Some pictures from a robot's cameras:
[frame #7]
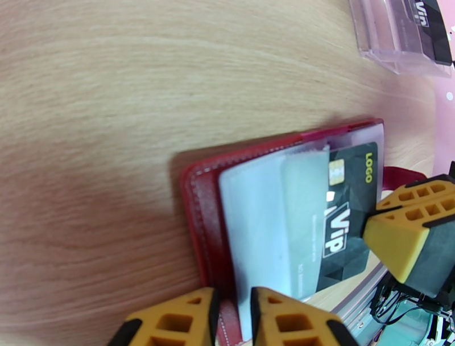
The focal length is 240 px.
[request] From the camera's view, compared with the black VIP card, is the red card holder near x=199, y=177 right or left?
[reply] left
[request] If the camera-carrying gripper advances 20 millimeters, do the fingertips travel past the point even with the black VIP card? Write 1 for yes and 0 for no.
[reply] 0
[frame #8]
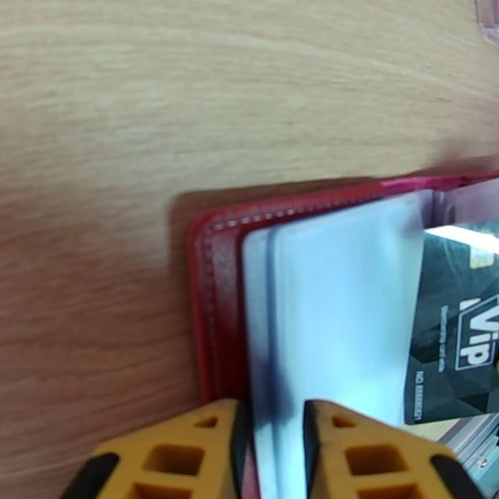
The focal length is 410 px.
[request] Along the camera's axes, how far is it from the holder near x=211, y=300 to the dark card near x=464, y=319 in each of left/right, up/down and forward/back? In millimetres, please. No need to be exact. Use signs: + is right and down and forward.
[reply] 78, 17, 36
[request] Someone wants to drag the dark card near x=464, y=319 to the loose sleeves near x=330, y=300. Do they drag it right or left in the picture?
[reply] left
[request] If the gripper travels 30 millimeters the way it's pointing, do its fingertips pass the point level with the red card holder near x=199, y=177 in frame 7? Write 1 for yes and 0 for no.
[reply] 1
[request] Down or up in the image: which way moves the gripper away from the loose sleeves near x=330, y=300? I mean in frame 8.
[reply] down
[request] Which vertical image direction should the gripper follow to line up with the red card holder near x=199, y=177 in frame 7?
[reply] up
